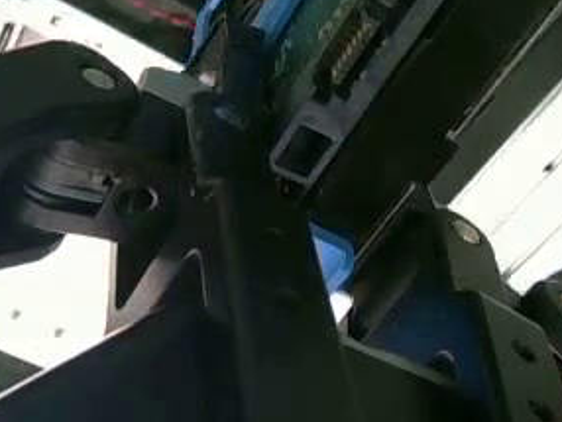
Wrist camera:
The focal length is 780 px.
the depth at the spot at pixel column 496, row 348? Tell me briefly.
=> Its depth is about 9.8 cm.
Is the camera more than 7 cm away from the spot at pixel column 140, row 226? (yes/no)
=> yes
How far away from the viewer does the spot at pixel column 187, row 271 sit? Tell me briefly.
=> Looks like 9.8 cm.
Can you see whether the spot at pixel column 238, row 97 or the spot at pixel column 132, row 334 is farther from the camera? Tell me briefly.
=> The spot at pixel column 238, row 97 is more distant.
